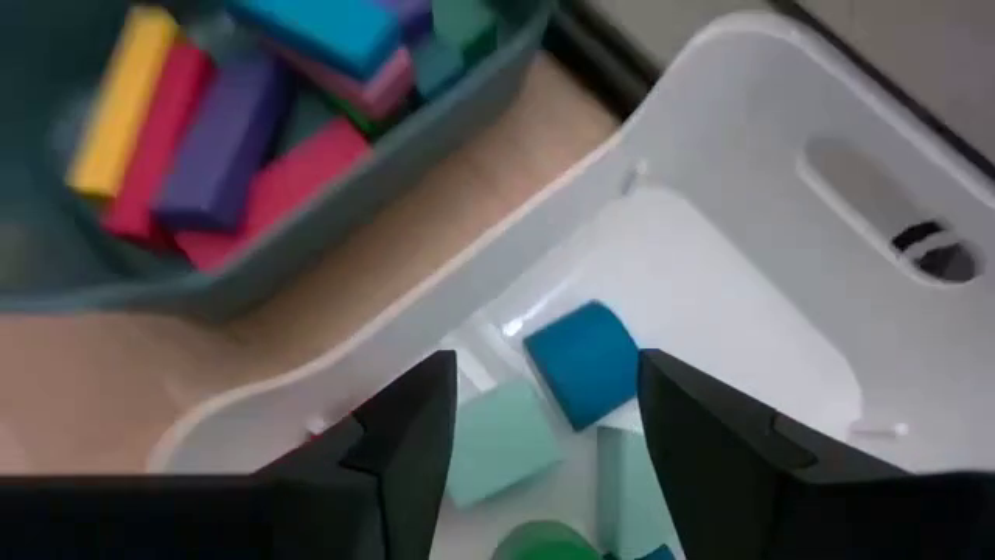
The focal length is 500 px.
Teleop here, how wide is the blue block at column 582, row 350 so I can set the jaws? 1.3 inches
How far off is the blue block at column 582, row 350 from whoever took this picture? 6.5 inches
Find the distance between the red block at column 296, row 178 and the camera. 7.1 inches
